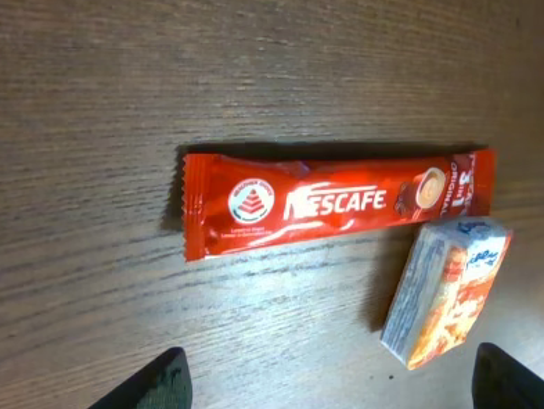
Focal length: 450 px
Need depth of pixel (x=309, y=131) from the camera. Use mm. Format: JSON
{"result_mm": 156}

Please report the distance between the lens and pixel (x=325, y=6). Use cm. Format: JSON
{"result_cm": 13.8}

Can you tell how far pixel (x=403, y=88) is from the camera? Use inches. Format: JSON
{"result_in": 6.6}

